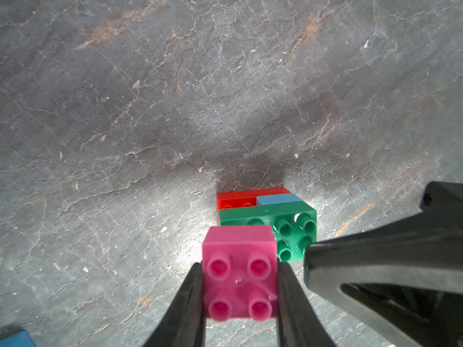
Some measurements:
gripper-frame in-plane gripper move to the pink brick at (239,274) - Right: 0.1 centimeters; up: 1.4 centimeters.
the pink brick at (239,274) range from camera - 8.2 centimeters.
